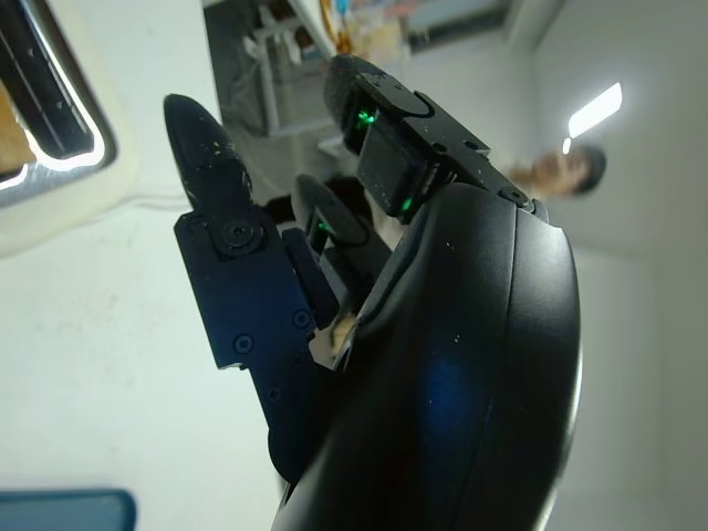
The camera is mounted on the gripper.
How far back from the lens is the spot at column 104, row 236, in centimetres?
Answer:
~33.6 centimetres.
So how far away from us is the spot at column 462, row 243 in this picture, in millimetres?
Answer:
~67 millimetres.
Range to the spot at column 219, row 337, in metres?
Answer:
~0.071 metres.
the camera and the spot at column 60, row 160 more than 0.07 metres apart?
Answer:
Yes.
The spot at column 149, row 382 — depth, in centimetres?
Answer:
~36.6 centimetres.
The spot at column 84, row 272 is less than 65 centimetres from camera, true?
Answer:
Yes.
